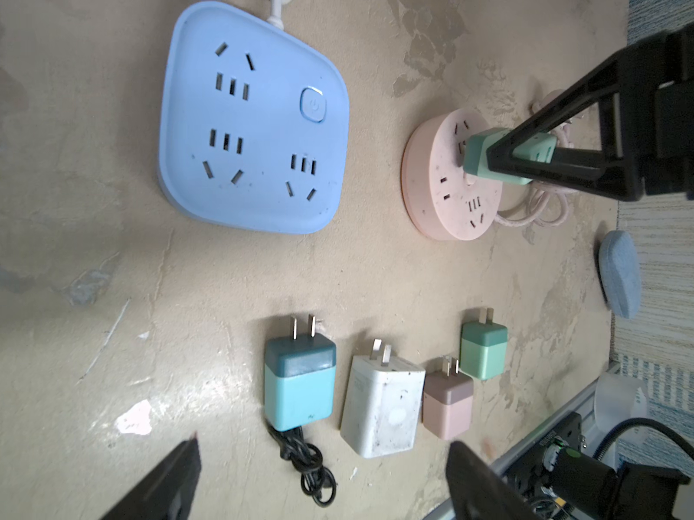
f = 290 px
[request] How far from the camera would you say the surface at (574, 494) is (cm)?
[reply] approx. 37.7cm
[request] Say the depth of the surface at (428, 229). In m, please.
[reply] approx. 0.242m
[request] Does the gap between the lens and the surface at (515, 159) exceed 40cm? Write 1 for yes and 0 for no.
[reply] 0
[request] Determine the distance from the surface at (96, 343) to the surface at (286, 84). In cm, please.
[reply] approx. 14.9cm
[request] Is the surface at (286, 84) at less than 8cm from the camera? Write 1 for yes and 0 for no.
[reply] 0
